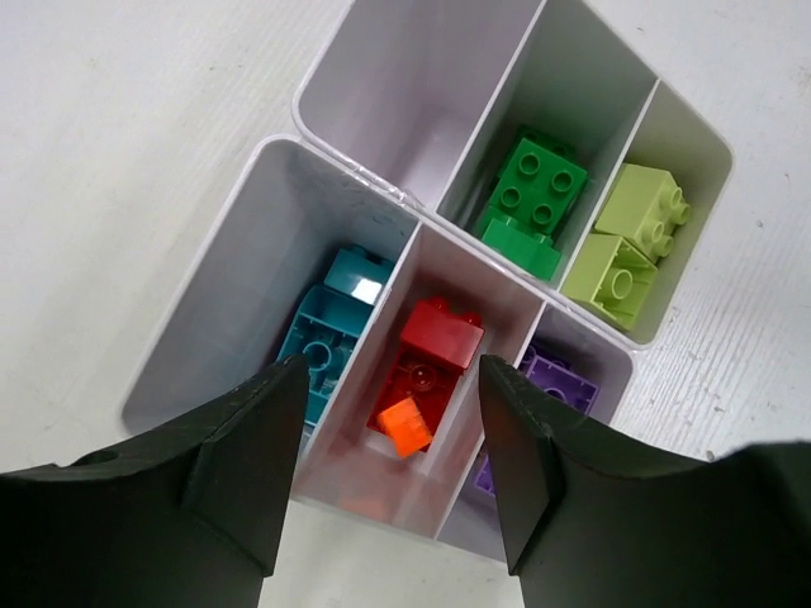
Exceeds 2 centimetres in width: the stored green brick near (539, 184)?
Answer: yes
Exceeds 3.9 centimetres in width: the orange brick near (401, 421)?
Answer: no
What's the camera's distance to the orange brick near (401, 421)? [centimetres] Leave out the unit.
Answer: 21.7
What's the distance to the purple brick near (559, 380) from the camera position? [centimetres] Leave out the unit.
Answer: 21.8
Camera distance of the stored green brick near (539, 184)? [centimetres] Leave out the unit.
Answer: 21.4
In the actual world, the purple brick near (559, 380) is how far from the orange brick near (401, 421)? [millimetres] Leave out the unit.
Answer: 72
